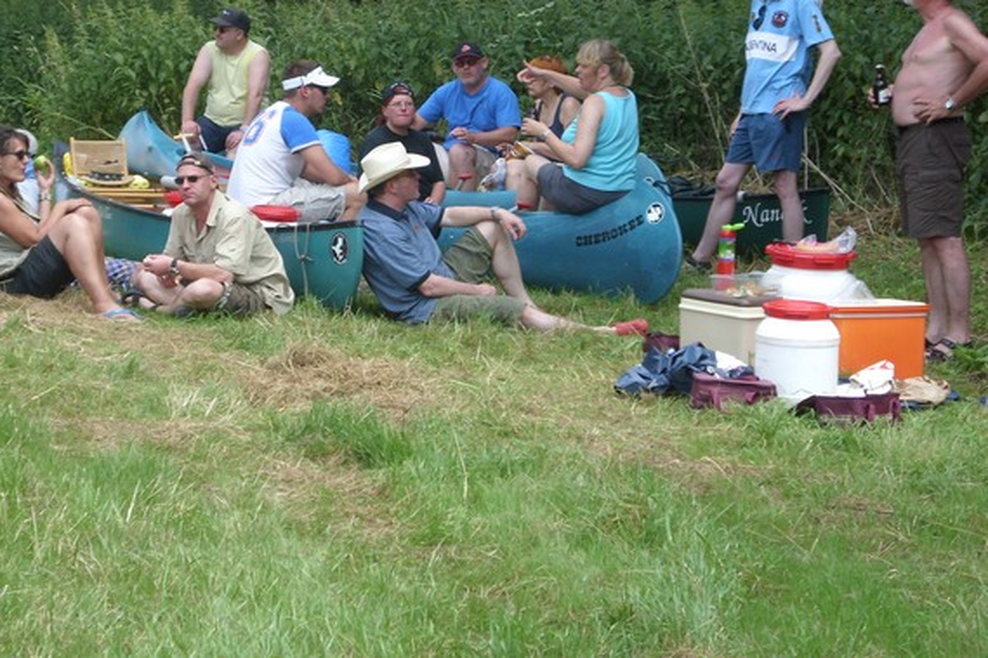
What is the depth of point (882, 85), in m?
16.166
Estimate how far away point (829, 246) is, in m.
15.540
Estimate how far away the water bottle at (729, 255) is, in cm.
1540.0
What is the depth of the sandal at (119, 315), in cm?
1725.0
